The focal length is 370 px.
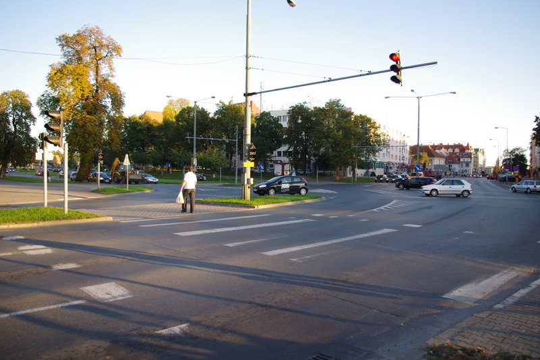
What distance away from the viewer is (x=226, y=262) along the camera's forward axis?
6740mm

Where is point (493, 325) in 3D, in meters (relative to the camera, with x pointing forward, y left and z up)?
(4.11, -2.51, -1.63)

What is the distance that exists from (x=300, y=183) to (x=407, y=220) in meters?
14.0

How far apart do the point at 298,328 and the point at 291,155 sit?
71184 millimetres

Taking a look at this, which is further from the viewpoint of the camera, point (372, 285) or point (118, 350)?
point (372, 285)

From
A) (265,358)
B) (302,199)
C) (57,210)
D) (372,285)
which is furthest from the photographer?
(302,199)

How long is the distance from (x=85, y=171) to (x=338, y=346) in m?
46.6

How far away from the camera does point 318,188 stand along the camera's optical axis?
4150 centimetres

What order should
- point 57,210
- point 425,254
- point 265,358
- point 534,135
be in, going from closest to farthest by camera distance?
point 265,358 → point 425,254 → point 57,210 → point 534,135

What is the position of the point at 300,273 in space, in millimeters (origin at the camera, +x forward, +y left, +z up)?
(6189, -521, -1584)

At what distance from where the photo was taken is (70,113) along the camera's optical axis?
38.7 metres

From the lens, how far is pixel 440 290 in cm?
549

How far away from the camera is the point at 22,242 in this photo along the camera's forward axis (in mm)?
8244

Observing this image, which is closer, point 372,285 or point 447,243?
point 372,285

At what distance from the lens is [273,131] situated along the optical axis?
75.8m

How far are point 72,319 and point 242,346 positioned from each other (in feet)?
6.65

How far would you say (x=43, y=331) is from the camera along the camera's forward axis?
378 cm

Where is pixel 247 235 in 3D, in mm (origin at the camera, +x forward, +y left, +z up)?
(9783, 604, -1473)

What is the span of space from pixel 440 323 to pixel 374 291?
1146 mm

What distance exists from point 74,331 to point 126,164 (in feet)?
87.8

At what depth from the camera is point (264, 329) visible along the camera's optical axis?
3.97 meters

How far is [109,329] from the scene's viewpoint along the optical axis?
3.88 metres

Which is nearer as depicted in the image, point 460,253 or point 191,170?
point 460,253
